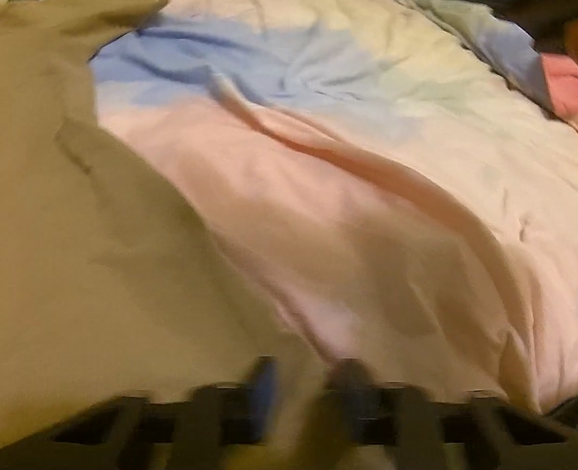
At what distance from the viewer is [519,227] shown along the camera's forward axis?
0.905ft

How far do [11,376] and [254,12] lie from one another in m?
0.47

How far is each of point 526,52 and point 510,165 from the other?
41.7cm

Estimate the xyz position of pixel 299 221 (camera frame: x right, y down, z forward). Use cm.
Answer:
(0.5, -0.7, 20.4)

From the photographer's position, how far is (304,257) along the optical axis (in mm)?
187

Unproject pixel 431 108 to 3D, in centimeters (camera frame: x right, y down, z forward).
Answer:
(15.3, -14.0, 40.7)

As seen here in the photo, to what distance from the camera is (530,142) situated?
420 mm

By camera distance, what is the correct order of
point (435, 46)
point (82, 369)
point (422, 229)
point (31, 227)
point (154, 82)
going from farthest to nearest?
point (435, 46), point (154, 82), point (422, 229), point (31, 227), point (82, 369)

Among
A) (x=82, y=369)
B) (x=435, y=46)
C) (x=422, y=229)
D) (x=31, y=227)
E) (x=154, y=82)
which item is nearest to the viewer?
(x=82, y=369)

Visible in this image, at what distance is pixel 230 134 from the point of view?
0.815 ft

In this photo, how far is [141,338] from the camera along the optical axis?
13.6 cm

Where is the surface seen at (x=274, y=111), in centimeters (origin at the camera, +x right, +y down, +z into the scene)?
(-1.0, -8.5, 26.9)

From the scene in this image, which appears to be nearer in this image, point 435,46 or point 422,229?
point 422,229

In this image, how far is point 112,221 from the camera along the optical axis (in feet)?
0.56

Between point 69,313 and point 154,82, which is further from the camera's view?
point 154,82

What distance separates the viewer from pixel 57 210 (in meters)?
0.17

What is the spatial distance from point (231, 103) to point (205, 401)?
0.23 metres

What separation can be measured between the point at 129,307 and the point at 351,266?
10.2cm

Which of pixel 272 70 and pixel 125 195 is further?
pixel 272 70

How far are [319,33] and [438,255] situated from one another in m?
0.35

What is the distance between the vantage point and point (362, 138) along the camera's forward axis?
29.4 centimetres

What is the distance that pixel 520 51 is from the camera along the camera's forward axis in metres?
0.61

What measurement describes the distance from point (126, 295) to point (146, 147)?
110 mm
